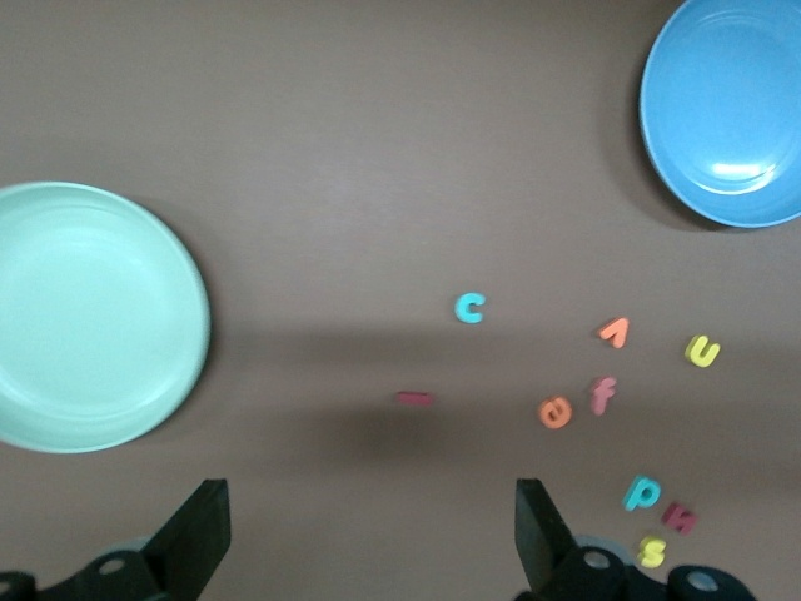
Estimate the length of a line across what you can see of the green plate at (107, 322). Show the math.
Physical span ≈ 19.0 cm
Edges: (105, 192), (105, 447)
Span in the image = 447 - 192 = 255 px
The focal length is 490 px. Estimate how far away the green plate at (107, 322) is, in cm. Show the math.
Distance = focal length * physical span / span in the image = 490 * 19.0 / 255 = 36.5 cm
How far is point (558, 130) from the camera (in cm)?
39.8
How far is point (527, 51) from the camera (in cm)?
38.9
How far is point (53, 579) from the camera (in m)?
0.393
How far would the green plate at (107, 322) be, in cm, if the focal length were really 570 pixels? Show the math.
Distance = focal length * physical span / span in the image = 570 * 19.0 / 255 = 42.5 cm
